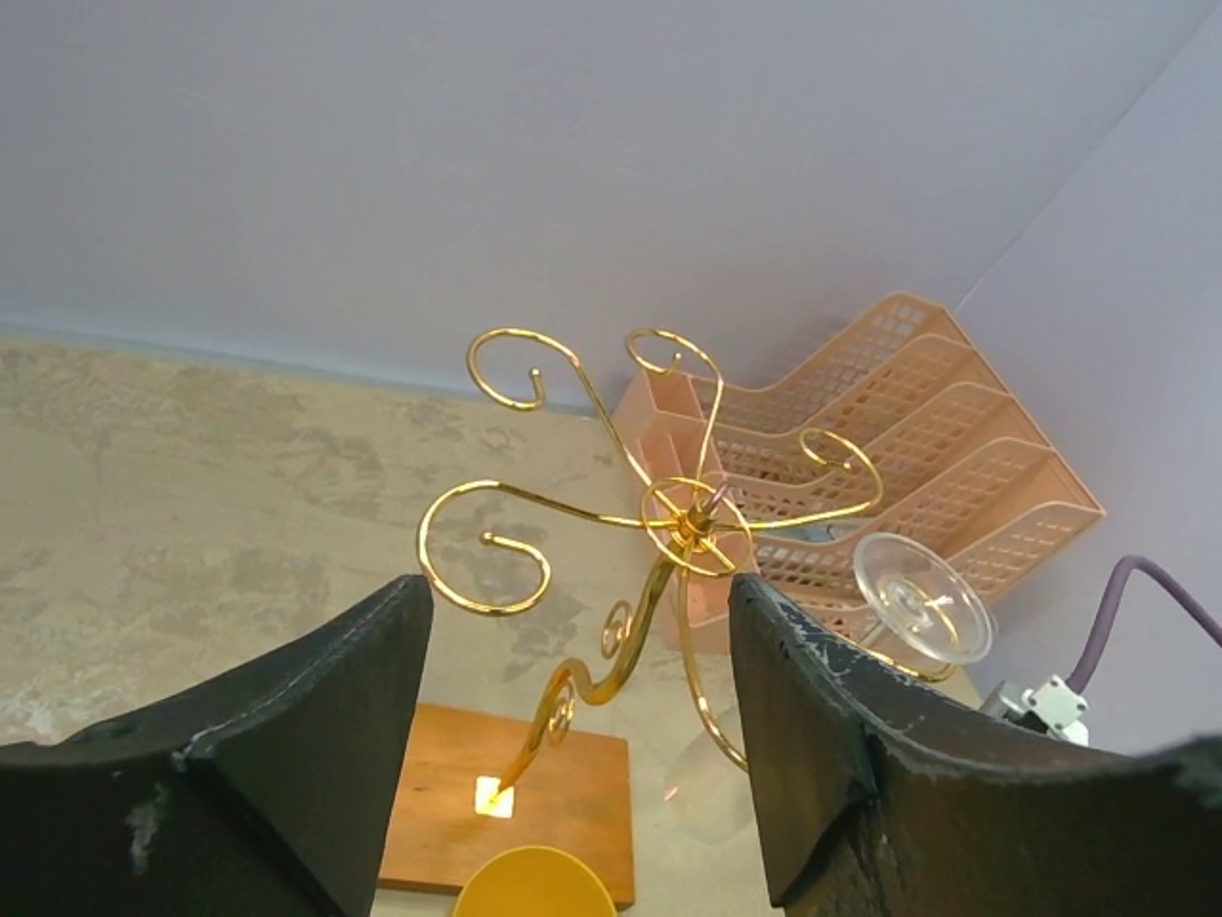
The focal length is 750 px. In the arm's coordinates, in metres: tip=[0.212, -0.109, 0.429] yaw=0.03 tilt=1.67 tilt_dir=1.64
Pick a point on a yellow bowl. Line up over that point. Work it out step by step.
Yellow bowl: at (527, 879)
Where the gripper would land: below the image
Error right in the image ≈ 0.081 m
Error up in the image ≈ 0.045 m
Image right, in the arm's axes = (cos(yaw), sin(yaw)) = (cos(0.03), sin(0.03)) = (1.000, 0.030)
Image up, in the arm's axes = (-sin(yaw), cos(yaw)) = (-0.030, 1.000)
Move = error right × image right + error up × image up = 0.081 × (1.000, 0.030) + 0.045 × (-0.030, 1.000) = (0.080, 0.047) m
New position = tip + move = (0.212, -0.109) + (0.080, 0.047) = (0.292, -0.062) m
Length of the move = √(0.080² + 0.047²) = 0.093 m
Lined up before moving (within 0.02 m)? 0.093 ≥ 0.02, so no
